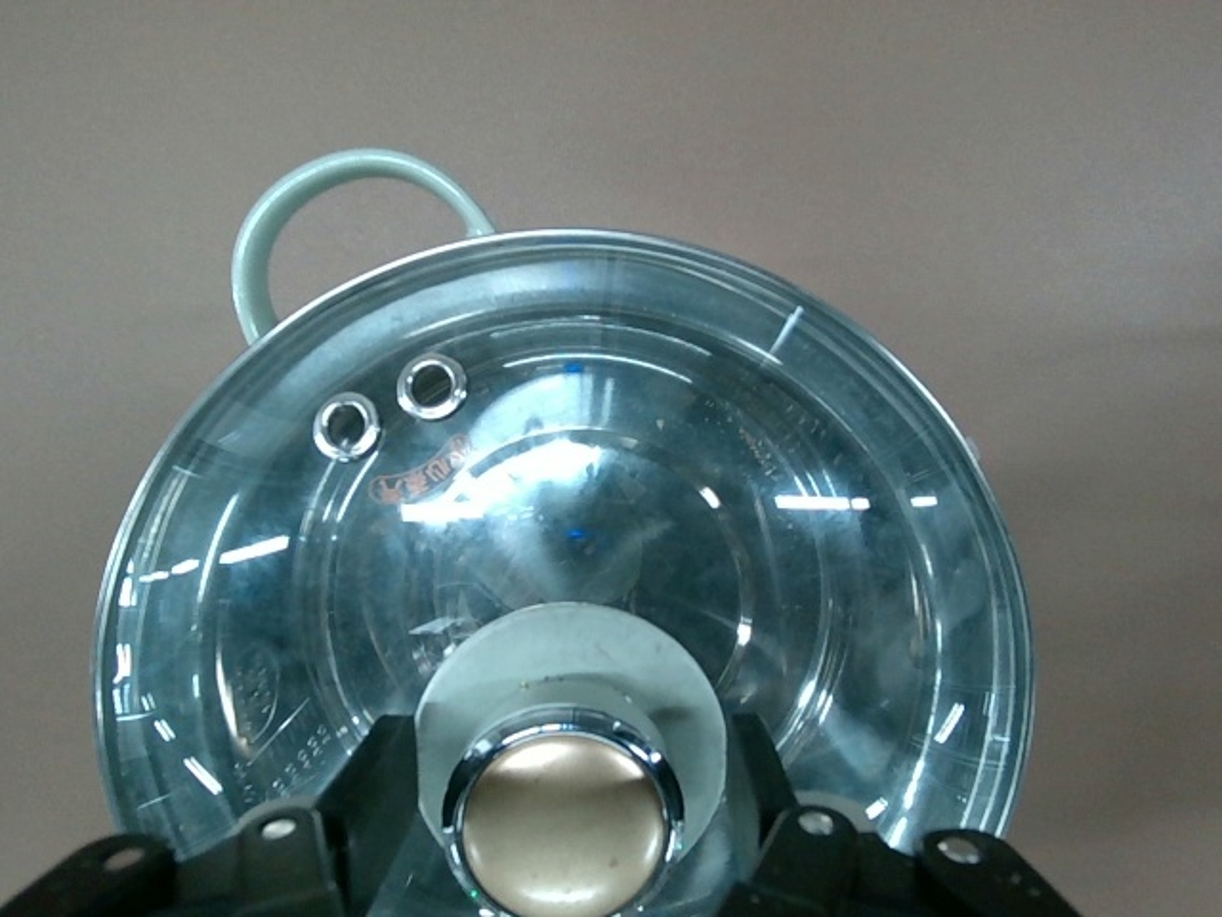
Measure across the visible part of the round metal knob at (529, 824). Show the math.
True size ≈ 3.7 cm
Edge pixels: (453, 824), (667, 824)
Size in the image = 667 − 453 = 214 px
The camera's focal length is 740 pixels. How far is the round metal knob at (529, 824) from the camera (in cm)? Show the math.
Depth = focal length × true size ÷ size in the image = 740 × 3.7 ÷ 214 = 12.8 cm
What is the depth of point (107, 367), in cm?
30.9
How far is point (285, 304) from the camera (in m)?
0.309
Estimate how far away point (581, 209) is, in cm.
31.2
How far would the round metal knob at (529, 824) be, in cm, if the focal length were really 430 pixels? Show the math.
Depth = focal length × true size ÷ size in the image = 430 × 3.7 ÷ 214 = 7.4 cm
